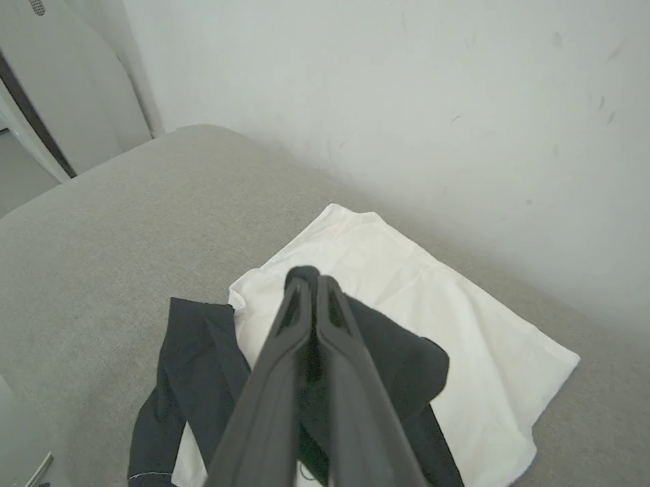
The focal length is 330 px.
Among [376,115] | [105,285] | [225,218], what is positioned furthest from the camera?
[376,115]

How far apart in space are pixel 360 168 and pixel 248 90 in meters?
0.33

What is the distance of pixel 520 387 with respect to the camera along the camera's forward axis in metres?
0.35

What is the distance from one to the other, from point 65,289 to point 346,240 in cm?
36.8

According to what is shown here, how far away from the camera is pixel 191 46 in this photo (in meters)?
0.79

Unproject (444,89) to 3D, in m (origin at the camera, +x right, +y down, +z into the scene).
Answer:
(0.173, -0.225, 0.491)

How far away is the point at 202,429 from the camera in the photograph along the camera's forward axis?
298 mm

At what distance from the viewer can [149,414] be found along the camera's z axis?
0.31 m

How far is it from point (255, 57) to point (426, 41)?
374 millimetres

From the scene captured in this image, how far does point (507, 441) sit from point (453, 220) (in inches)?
15.38

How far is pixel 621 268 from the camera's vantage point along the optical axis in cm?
48.6

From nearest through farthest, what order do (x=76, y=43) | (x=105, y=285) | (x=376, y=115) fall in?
1. (x=105, y=285)
2. (x=376, y=115)
3. (x=76, y=43)

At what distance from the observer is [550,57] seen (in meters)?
0.39

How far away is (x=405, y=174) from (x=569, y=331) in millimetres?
352

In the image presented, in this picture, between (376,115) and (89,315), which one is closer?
(89,315)

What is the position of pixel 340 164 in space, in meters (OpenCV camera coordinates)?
(0.032, -0.169, 0.715)

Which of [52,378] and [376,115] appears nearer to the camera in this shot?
[52,378]

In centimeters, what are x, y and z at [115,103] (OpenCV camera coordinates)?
(-71.0, -47.3, 109.4)

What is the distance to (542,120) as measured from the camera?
439 millimetres

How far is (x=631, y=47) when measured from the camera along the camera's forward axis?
34.3cm

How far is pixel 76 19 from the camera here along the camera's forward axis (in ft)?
2.95

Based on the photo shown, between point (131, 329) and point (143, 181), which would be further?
point (143, 181)

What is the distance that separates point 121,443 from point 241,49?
0.72m
